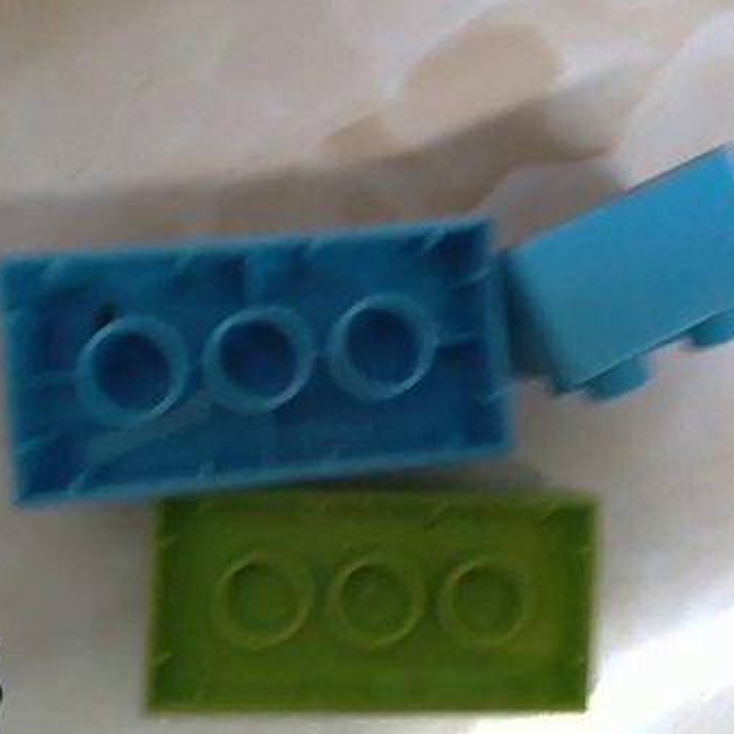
<question>Within 3 cm, is the end effector aimed at the lime brick at pixel 372,599?</question>
<answer>Yep.</answer>
<question>How far ahead, along the approach direction, is the lime brick at pixel 372,599 from the gripper fingers in centimeters?</question>
<answer>2.5</answer>
